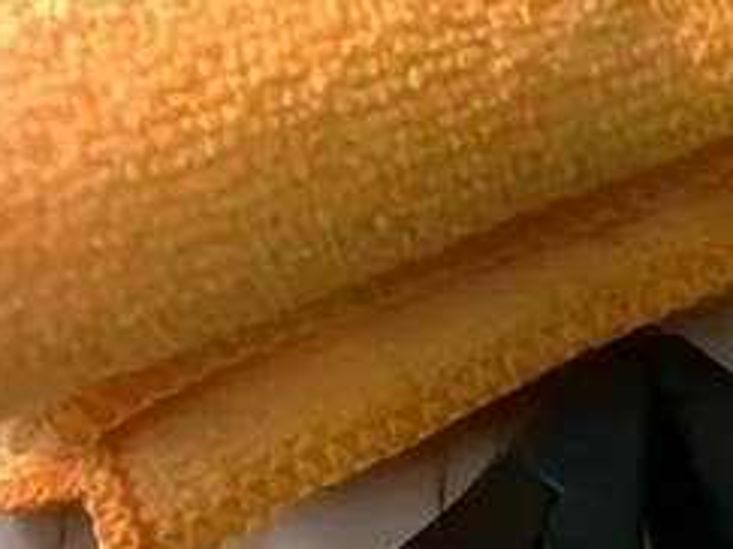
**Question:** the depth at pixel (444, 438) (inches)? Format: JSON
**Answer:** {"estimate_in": 4.5}

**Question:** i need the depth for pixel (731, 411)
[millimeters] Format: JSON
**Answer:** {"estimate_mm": 79}

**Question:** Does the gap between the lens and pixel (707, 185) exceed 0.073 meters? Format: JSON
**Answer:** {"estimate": true}

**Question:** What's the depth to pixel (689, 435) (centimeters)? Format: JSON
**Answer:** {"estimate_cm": 7.7}

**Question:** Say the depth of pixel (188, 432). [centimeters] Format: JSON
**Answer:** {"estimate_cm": 11.2}

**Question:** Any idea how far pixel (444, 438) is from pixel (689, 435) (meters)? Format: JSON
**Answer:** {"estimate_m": 0.040}

